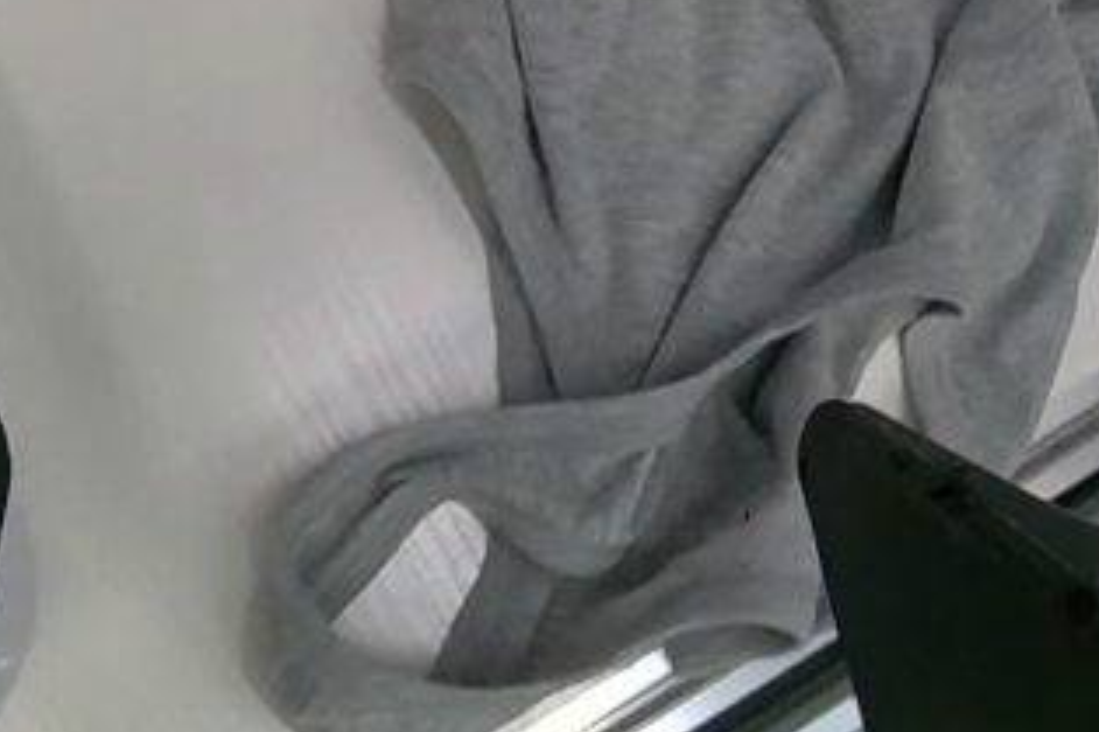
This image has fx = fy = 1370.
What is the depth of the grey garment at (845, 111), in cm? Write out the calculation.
True size: about 20.2 cm
Opposite edges: (389, 37), (1097, 152)
Apparent size = sqrt((1097 - 389)^2 + (152 - 37)^2) = 717 px
Depth = focal length * true size / apparent size = 1370 * 20.2 / 717 = 38.6 cm
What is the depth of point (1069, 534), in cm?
10.5
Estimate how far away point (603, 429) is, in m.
0.349
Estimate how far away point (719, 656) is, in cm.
35.3
